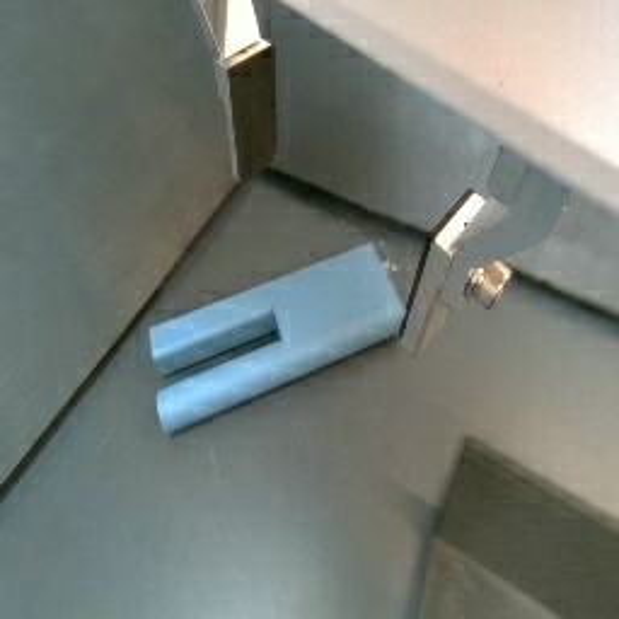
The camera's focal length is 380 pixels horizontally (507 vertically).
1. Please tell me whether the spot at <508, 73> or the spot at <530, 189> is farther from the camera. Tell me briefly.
The spot at <530, 189> is further.
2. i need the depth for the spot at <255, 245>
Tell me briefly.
That's 29.0 cm.
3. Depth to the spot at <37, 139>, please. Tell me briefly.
That's 22.6 cm.
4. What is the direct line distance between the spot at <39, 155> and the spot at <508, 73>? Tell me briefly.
~25.6 cm
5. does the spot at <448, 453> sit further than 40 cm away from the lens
No
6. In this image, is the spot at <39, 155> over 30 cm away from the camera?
No
